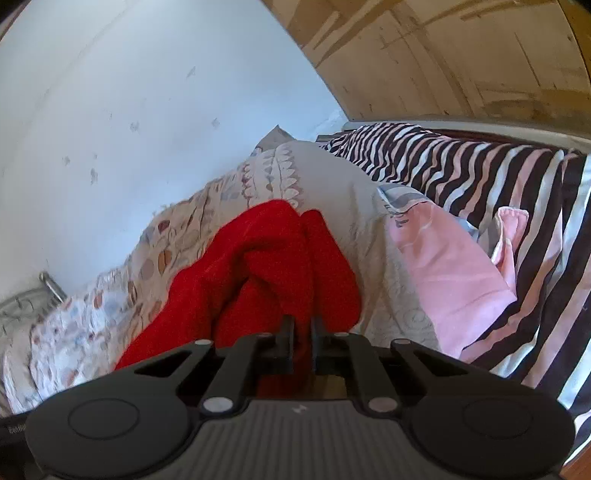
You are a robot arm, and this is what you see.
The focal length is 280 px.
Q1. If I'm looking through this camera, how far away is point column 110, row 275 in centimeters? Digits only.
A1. 72.1

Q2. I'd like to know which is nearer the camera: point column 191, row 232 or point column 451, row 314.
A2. point column 451, row 314

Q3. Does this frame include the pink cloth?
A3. Yes

